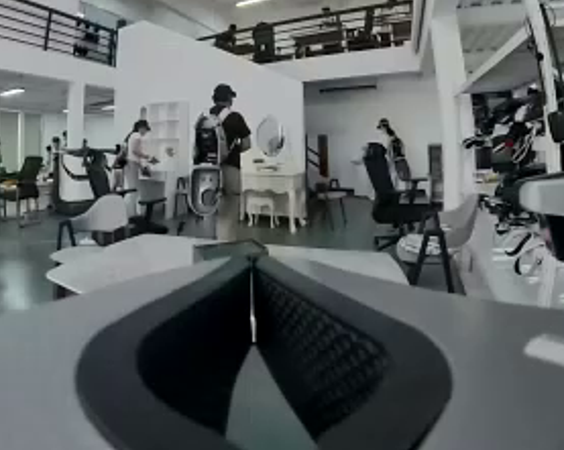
Tell me the distance from the camera to the point at 174,145. A rough figure will do. Answer: 16 feet
Could you check which is nearer to the camera, the point at 123,11 or the point at 31,237? Answer: the point at 31,237
How far is the point at 286,115 from me, looking through this camera? A rough figure will do. Answer: 14 feet
Which has the larger distance to the camera, the point at 198,19 or the point at 29,186? Answer: the point at 198,19
distance from camera to the point at 461,206? A rough figure will do. Answer: 7 feet
Tell me how far it is between the point at 286,115 and the point at 461,206. A rough figure will do. Answer: 10 feet
